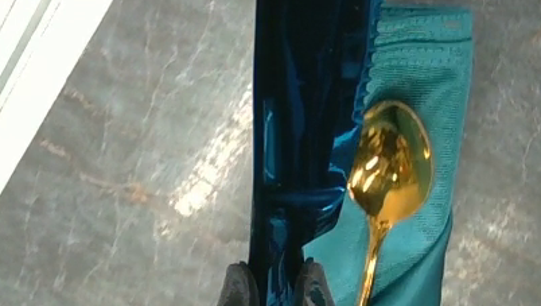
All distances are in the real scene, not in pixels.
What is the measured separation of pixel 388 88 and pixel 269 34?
116 millimetres

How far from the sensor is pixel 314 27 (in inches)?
4.00

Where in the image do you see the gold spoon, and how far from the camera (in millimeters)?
[386,170], 215 millimeters

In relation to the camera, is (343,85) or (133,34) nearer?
(343,85)

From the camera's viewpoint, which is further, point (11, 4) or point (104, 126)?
point (11, 4)

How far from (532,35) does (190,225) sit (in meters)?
0.160

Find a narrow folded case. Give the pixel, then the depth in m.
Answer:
[413, 271], 0.234 m

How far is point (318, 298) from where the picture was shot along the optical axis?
0.379 ft

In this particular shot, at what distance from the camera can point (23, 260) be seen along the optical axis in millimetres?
281

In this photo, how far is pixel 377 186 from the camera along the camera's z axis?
0.719ft

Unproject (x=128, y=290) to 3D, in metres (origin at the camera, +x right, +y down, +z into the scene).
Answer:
(-0.067, 0.066, 0.274)

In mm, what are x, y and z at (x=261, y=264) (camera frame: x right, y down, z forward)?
(-2, 25, 131)

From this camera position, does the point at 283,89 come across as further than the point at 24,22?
No

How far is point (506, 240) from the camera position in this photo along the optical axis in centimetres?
23.8

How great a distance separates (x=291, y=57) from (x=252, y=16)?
137mm

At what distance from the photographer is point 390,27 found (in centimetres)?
20.8

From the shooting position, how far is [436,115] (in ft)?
0.701

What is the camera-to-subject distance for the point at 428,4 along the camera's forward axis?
224 mm

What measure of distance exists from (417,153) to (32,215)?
0.585ft

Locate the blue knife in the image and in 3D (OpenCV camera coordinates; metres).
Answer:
(314, 81), at (0.008, -0.013, 0.107)
